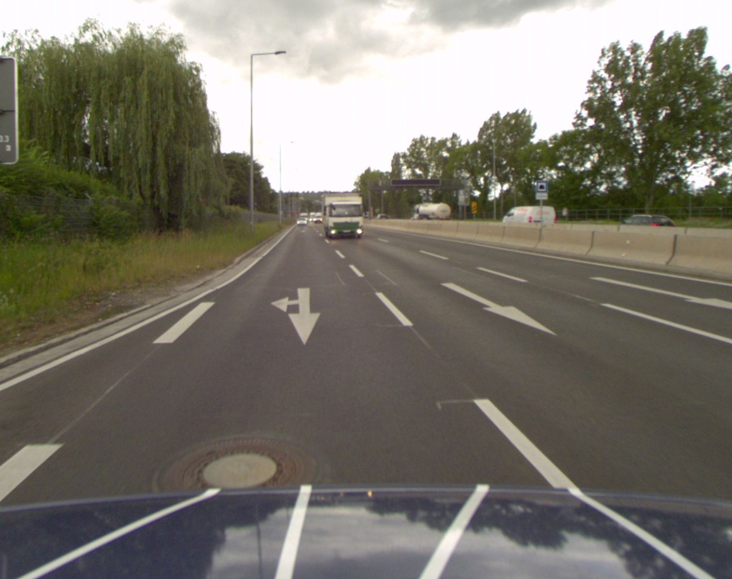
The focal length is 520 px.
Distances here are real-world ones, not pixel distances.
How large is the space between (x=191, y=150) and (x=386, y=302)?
17672 mm

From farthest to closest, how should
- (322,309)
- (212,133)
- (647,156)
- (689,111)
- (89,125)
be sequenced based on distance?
(647,156) > (689,111) > (212,133) > (89,125) > (322,309)

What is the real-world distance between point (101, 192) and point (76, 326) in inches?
560

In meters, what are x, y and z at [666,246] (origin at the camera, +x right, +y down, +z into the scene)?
(7.05, -1.10, 13.39)

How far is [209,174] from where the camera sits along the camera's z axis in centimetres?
2413

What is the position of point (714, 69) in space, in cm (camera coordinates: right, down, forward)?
(2902, -1868, 4586)

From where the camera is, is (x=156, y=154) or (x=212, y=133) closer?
(x=156, y=154)

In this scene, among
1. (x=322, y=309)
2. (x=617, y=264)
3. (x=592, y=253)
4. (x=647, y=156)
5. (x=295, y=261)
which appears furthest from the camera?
(x=647, y=156)

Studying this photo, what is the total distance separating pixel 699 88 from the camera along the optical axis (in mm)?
45882

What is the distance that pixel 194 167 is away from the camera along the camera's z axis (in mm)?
22807

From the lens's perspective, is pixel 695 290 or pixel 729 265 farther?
pixel 729 265

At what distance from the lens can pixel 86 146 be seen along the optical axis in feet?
75.2

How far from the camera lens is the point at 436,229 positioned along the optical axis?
3489 centimetres

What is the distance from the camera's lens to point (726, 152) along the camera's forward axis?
160 feet

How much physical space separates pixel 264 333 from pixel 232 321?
4.01 feet

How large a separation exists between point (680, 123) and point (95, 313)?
2004 inches

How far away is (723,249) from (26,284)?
1393cm

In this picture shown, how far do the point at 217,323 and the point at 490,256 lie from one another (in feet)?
39.3

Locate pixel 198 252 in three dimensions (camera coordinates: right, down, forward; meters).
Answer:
(-6.13, -1.36, 18.32)

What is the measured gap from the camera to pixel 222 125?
96.6ft

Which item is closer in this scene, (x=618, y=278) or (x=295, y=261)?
(x=618, y=278)

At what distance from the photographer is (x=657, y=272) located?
41.8 ft

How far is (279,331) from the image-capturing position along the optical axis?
7.74m
